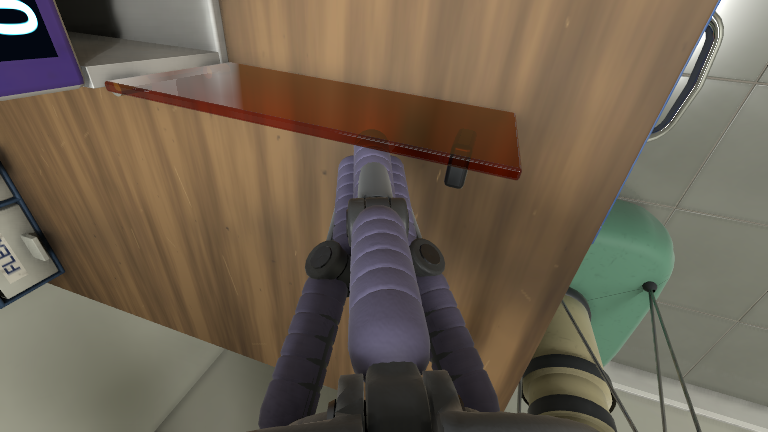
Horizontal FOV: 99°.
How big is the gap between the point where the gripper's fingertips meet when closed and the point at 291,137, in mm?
95

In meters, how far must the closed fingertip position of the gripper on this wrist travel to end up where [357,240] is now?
0.060

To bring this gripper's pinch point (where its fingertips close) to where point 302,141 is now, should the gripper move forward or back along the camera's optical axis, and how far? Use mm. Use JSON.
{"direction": "forward", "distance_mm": 72}

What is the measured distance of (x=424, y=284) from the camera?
0.327 ft

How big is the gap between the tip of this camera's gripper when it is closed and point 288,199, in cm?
11.6

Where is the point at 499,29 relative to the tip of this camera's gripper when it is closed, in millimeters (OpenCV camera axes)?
(55, -65, 13)

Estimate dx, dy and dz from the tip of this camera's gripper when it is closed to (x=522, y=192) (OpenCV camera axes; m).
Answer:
(0.079, 0.004, 0.045)

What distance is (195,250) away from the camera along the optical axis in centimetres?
29.1

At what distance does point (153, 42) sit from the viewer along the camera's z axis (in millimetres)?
190

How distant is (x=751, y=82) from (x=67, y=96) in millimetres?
1110

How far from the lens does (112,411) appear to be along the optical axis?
2.387 ft

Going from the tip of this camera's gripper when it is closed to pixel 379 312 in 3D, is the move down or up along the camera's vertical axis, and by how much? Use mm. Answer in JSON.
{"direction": "down", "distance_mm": 32}

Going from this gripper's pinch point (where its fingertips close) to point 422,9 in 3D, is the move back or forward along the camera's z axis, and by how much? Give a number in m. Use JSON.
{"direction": "forward", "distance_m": 0.018}

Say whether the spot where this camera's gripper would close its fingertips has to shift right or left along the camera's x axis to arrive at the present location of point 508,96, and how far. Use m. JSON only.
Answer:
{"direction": "right", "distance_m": 0.064}

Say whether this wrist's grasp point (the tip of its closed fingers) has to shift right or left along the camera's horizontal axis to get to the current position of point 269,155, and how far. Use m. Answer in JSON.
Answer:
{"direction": "left", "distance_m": 0.070}

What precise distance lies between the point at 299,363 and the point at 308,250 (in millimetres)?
166

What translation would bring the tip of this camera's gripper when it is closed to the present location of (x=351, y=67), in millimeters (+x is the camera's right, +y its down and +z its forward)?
(-12, -61, 40)

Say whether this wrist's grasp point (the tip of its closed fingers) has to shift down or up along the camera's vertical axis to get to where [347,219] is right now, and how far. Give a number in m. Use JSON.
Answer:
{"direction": "down", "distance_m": 0.017}

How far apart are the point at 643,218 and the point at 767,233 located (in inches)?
13.21

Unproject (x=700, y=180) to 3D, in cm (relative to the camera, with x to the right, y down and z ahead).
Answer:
(76.8, -8.6, 79.2)
